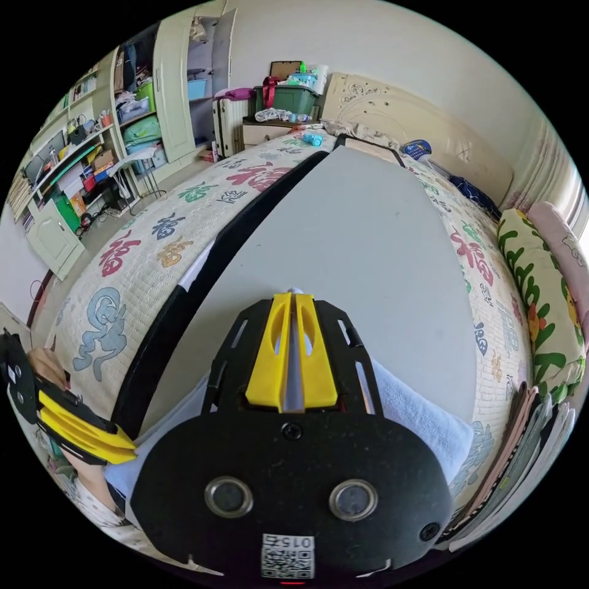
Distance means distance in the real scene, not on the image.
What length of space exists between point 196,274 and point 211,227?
10.9cm

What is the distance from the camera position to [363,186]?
44.3 cm

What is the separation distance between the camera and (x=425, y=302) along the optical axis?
246 mm

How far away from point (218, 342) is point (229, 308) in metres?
0.045

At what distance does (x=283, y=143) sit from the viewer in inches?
27.24

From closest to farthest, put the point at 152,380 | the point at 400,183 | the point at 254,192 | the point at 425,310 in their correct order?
the point at 152,380, the point at 425,310, the point at 254,192, the point at 400,183

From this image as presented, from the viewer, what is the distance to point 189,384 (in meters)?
0.154

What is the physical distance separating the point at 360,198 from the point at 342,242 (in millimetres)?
214

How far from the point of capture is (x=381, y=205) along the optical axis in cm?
39.2

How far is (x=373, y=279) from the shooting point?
9.84 inches

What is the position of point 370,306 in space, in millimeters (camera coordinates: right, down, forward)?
(105, 11, 226)

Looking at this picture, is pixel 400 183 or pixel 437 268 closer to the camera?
pixel 437 268

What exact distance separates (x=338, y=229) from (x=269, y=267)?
0.525ft

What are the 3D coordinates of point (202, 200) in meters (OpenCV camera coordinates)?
(-0.223, -0.235, 0.338)

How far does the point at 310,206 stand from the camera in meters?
0.334

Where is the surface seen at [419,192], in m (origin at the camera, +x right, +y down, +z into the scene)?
(0.531, -0.451, 0.539)

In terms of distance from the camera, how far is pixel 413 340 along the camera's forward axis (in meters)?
0.209

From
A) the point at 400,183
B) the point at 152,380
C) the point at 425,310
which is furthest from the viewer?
the point at 400,183

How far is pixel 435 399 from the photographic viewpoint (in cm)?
16.4

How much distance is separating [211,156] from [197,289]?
2.540m

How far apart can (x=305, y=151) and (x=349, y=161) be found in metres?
0.212

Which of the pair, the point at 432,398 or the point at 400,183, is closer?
the point at 432,398
